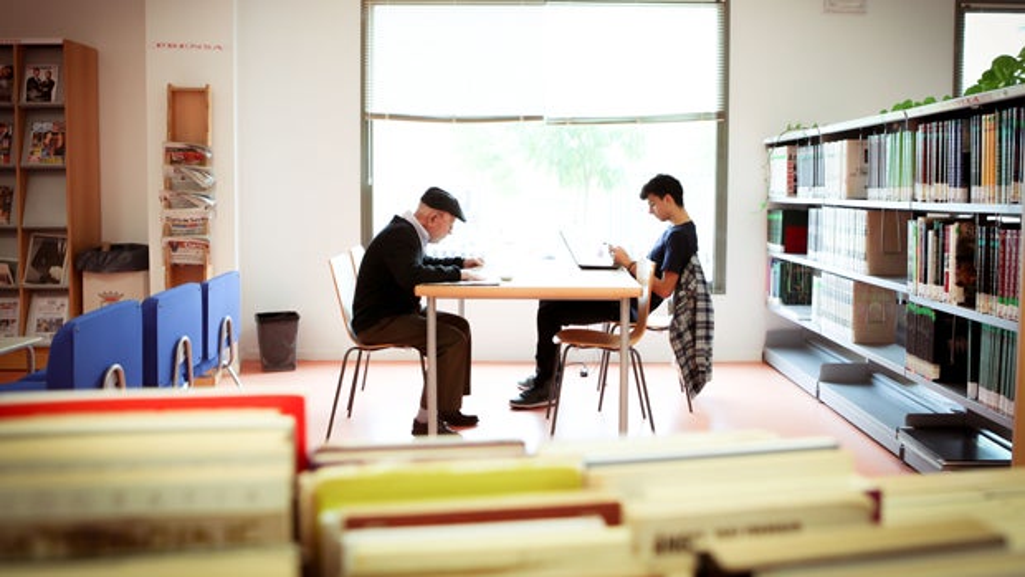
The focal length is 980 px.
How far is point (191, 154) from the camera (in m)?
6.008
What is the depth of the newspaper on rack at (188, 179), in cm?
601.2
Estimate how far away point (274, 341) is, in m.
6.375
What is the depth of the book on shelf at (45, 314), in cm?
635.5
